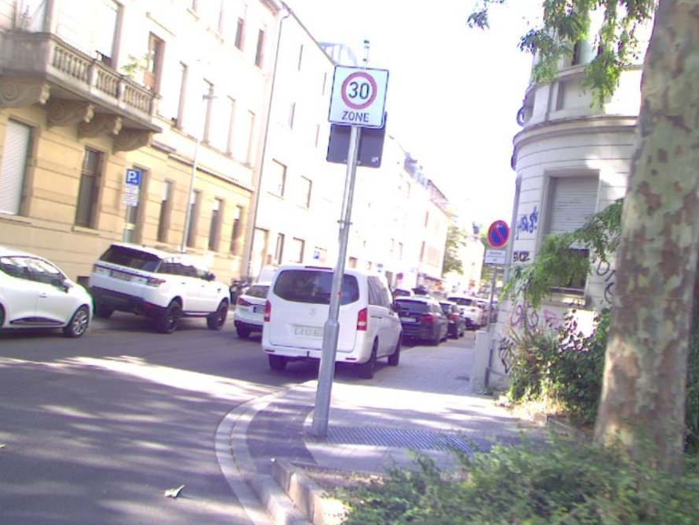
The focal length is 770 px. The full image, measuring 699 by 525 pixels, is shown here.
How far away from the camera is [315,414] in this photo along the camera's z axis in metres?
9.47

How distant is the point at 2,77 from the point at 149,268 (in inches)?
195

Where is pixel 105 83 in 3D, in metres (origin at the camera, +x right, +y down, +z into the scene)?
(-5.94, -4.19, 19.04)

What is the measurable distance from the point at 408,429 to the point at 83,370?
15.4 feet

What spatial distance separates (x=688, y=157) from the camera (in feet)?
12.6

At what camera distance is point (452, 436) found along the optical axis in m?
8.72

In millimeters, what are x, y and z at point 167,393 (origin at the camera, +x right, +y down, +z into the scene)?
(-2309, 1604, 9760)

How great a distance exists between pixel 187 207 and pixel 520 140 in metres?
16.9

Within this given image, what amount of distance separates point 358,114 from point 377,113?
200mm

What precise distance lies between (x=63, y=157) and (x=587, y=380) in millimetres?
14835

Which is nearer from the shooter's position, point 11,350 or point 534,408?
point 534,408

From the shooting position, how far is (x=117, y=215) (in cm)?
2197

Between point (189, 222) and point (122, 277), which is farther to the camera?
point (189, 222)

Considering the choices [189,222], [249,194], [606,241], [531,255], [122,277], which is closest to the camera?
[606,241]

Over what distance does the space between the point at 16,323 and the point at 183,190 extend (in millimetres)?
15015

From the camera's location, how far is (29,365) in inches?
413

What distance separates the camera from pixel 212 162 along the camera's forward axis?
2962cm

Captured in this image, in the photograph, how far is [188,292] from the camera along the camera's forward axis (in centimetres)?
1851

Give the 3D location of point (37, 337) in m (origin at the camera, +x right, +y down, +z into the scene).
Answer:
(-5.78, 1.35, 14.37)

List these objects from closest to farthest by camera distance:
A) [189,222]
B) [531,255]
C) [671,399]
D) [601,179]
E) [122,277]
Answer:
[671,399] < [601,179] < [531,255] < [122,277] < [189,222]

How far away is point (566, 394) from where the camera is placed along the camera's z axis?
959 centimetres

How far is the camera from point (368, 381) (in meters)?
13.2

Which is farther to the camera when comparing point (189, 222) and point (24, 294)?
point (189, 222)
